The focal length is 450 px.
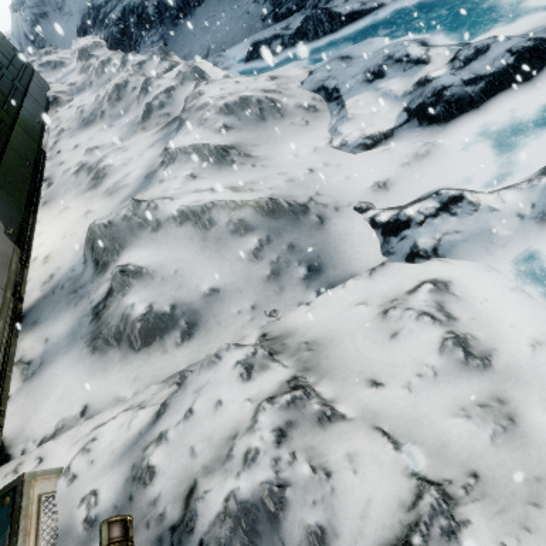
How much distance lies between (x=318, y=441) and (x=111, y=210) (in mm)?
6493

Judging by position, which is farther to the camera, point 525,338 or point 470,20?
point 470,20

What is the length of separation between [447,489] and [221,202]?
189 inches

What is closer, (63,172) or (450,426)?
(450,426)

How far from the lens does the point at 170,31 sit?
1758cm

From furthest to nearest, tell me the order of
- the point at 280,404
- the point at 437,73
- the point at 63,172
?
the point at 63,172, the point at 437,73, the point at 280,404

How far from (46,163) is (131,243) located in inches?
295

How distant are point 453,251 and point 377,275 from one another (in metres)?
0.92

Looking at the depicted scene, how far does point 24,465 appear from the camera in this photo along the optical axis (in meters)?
5.18

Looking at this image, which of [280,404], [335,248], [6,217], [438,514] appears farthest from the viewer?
[6,217]

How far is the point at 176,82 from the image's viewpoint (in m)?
12.1

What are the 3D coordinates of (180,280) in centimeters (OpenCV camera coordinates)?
(-119, 9, 611)

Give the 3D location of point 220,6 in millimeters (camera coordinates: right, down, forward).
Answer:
(-1861, -9751, 16630)

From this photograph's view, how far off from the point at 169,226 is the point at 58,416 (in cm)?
282

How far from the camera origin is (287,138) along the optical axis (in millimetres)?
8366

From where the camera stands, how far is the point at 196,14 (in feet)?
56.8

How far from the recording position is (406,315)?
4.36 m

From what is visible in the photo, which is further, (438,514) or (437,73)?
(437,73)

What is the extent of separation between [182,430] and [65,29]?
105ft

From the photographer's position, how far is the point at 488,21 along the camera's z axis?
340 inches

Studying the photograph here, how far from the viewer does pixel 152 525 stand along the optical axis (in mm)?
3704

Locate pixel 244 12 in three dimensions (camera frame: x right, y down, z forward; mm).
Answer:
(-915, -8873, 15389)

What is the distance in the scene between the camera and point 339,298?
5.29m
